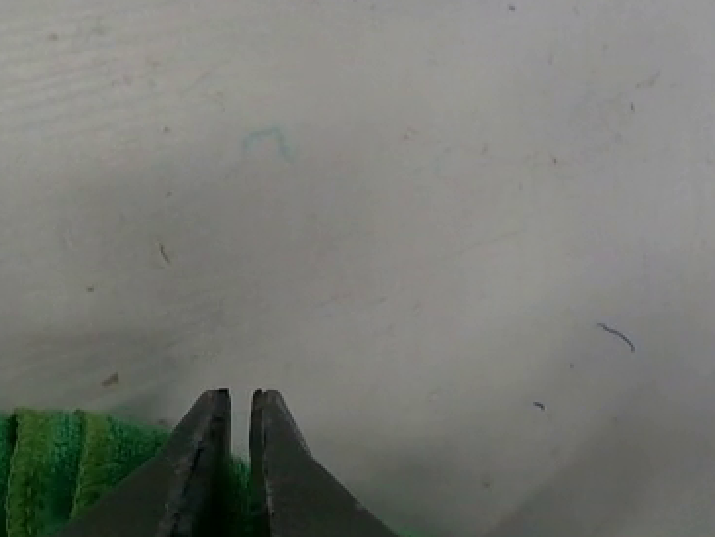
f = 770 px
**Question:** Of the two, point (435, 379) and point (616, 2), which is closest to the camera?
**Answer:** point (435, 379)

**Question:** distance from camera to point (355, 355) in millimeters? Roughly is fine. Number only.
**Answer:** 198

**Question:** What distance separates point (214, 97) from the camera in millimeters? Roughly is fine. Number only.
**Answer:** 170

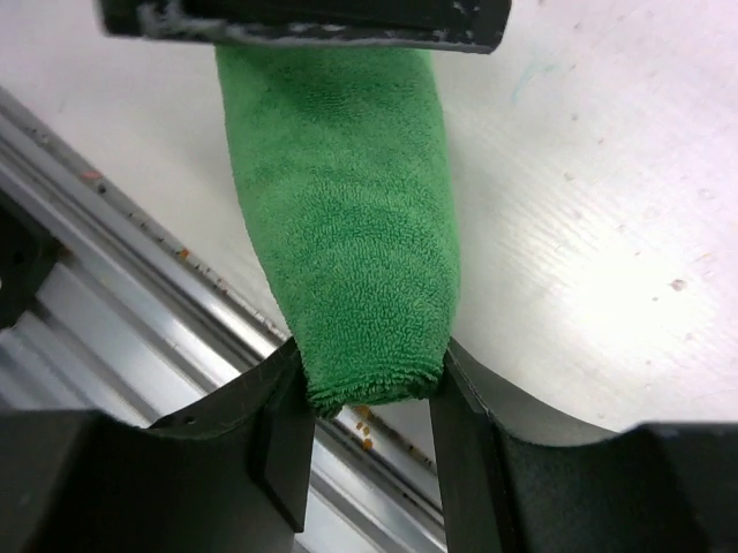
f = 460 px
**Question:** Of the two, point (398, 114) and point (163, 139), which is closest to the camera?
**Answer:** point (398, 114)

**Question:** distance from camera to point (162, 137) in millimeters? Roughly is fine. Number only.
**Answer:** 214

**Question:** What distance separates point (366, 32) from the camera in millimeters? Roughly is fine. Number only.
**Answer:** 89

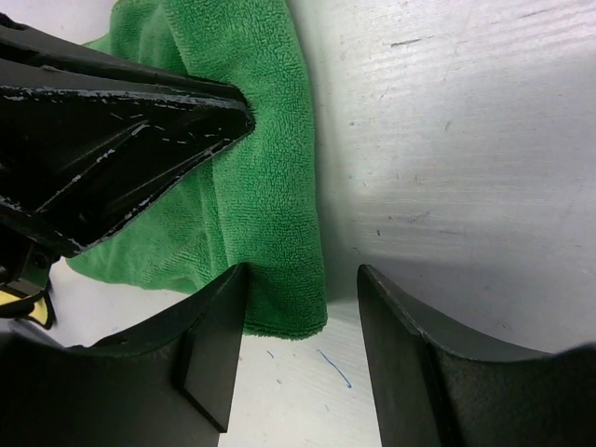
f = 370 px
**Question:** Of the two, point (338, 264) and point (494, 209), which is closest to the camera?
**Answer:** point (494, 209)

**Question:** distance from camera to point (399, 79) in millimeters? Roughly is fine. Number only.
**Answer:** 122

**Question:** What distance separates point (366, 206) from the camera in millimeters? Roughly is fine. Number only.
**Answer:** 144

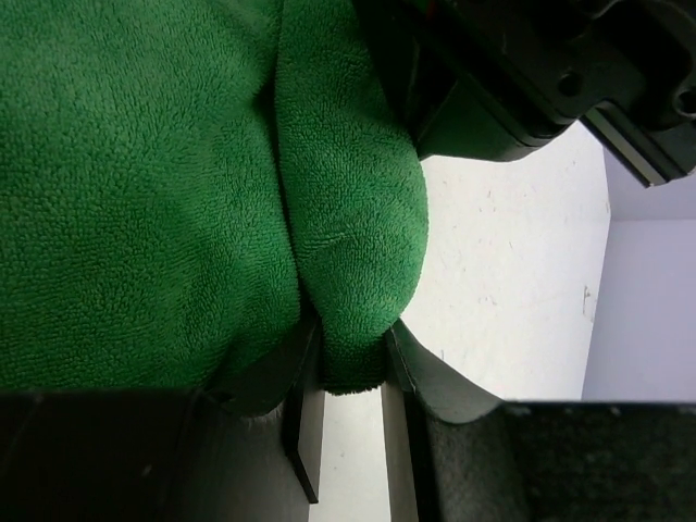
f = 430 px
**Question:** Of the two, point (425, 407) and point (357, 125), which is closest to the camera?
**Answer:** point (425, 407)

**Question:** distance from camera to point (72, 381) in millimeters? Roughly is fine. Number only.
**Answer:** 96

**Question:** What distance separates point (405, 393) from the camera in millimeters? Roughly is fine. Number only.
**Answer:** 91

